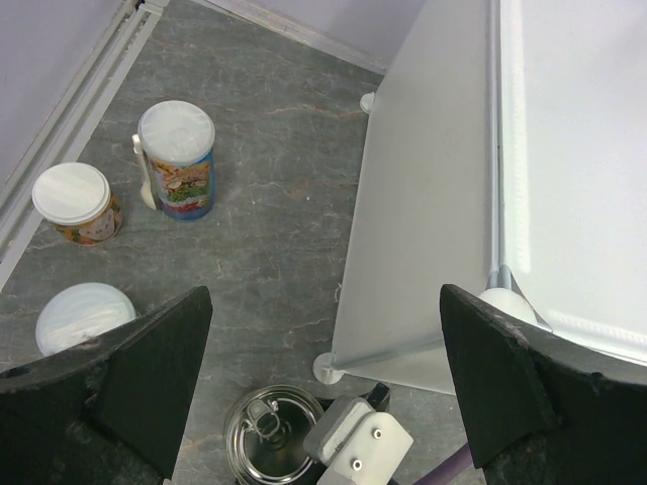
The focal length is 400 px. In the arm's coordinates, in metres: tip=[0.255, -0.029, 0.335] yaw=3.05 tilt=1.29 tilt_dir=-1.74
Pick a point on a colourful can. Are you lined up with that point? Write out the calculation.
Colourful can: at (176, 131)
Where the gripper would land, going straight down: (248, 369)
Gap right in the picture ≈ -0.091 m
Gap up in the picture ≈ 0.192 m
Picture right, in the arm's axes = (cos(yaw), sin(yaw)) = (cos(3.05), sin(3.05)) = (-0.996, 0.091)
Picture up, in the arm's axes = (-sin(yaw), cos(yaw)) = (-0.091, -0.996)
Move = gap right × picture right + gap up × picture up = -0.091 × (-0.996, 0.091) + 0.192 × (-0.091, -0.996) = (0.073, -0.200) m
New position = tip + move = (0.255, -0.029) + (0.073, -0.200) = (0.328, -0.229) m
Length of the move = √(0.073² + (-0.200)²) = 0.213 m
Lined up (within 0.02 m)? 0.213 ≥ 0.02, so no
